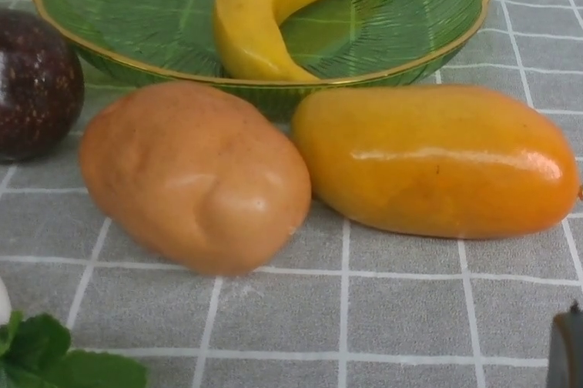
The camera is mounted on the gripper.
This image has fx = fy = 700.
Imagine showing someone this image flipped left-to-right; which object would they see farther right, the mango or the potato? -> The potato
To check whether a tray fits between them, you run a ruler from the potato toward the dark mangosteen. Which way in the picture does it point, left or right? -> Left
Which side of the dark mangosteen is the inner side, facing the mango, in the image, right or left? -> Right
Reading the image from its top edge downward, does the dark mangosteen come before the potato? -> Yes
